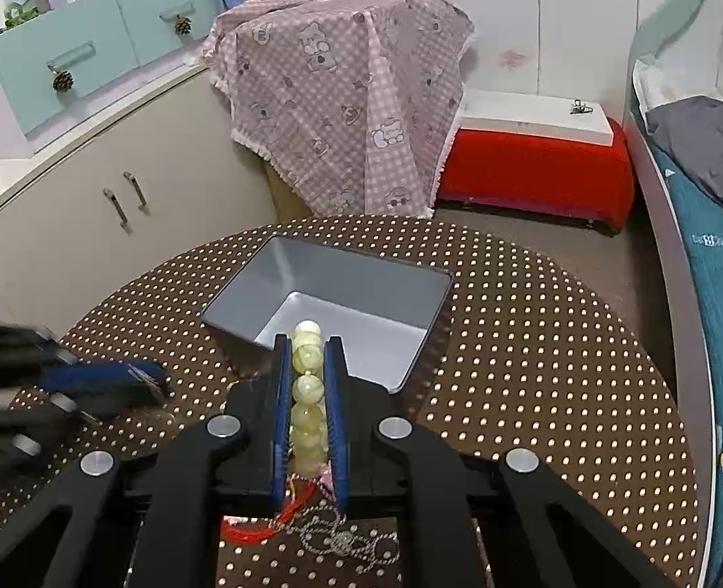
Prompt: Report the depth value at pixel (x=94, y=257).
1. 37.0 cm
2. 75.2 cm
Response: 2.

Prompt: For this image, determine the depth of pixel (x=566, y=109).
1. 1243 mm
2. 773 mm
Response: 1.

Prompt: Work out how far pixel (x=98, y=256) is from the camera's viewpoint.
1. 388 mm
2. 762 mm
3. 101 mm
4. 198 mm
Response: 2.

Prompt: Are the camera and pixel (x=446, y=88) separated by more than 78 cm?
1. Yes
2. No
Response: 1.

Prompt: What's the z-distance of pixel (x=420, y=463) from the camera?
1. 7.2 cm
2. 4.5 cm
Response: 1.

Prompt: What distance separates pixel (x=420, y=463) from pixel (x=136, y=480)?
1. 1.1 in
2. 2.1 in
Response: 2.

